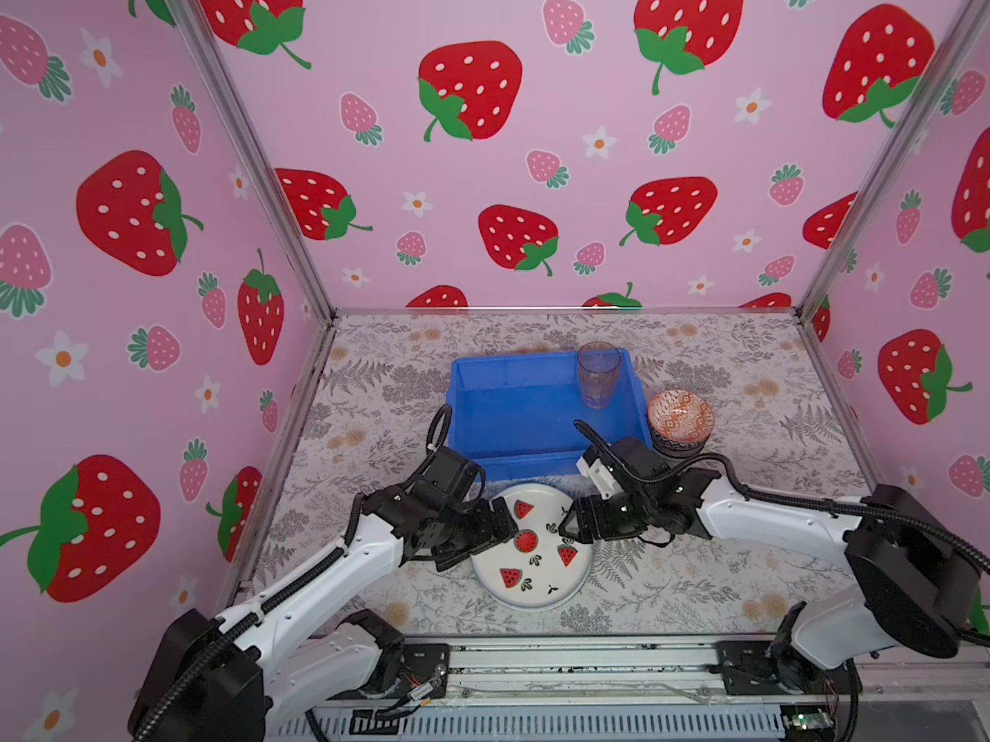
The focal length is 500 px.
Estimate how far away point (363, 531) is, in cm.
55.4
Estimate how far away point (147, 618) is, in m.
0.425
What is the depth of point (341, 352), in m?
1.168
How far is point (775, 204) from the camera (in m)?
1.061
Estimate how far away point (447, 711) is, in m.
0.727
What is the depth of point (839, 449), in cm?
100.3
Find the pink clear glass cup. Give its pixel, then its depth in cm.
(598, 361), 102.6 cm
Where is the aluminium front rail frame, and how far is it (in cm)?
(554, 688), 74.3 cm
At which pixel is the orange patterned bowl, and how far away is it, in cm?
(680, 416), 95.4 cm
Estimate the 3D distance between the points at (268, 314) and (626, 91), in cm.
81.3
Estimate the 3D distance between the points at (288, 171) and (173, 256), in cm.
31.1
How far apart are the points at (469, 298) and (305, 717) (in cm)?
87.3
